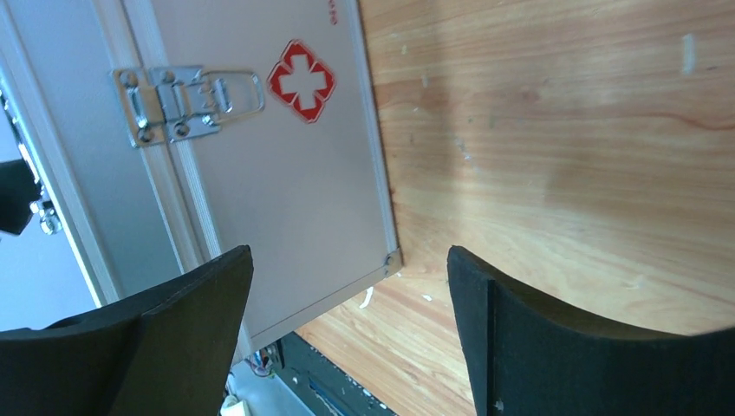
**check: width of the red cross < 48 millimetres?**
yes

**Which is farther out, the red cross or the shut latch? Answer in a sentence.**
Given the red cross and the shut latch, the farther one from the lens is the red cross.

